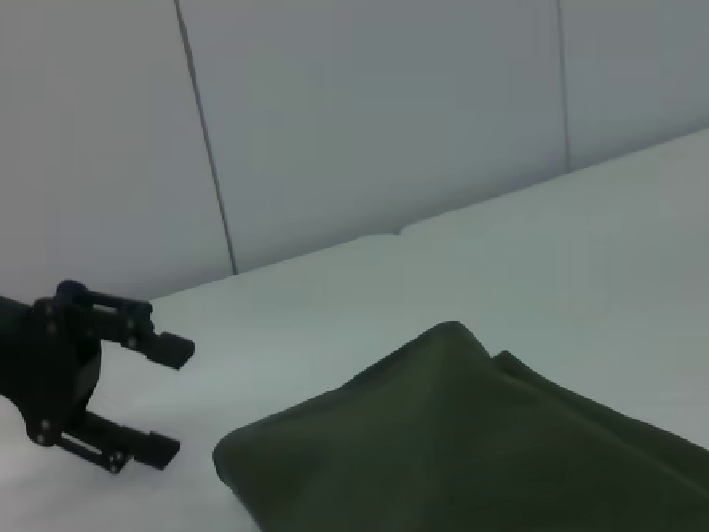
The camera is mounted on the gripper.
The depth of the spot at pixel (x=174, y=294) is 34 inches.
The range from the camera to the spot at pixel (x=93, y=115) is 33 inches.
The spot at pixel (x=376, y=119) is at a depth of 37 inches.
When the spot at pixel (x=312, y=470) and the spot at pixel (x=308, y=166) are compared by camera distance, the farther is the spot at pixel (x=308, y=166).
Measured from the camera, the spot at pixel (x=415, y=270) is 33 inches away.
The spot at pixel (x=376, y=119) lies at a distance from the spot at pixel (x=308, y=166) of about 3 inches.
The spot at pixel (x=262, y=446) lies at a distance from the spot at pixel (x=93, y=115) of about 16 inches.
